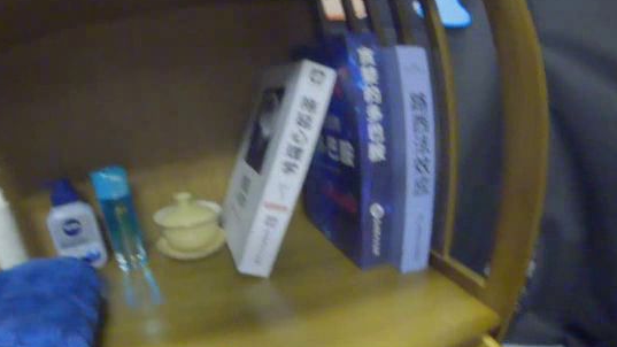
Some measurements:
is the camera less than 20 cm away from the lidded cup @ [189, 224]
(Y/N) N.
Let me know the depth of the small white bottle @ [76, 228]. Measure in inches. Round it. 15
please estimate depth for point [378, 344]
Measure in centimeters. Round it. 27
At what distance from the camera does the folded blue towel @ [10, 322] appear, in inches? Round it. 8
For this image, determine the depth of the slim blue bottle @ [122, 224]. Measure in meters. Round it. 0.40
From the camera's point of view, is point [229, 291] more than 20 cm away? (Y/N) Y.
